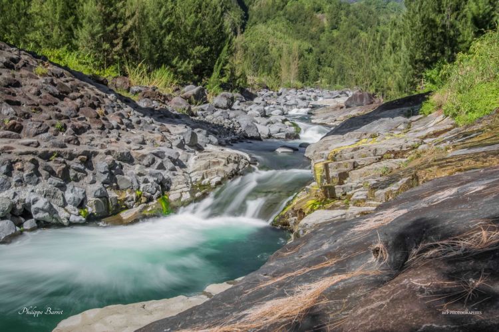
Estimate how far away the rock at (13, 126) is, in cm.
744.1
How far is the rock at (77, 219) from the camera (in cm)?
672.7
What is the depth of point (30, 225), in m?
6.262
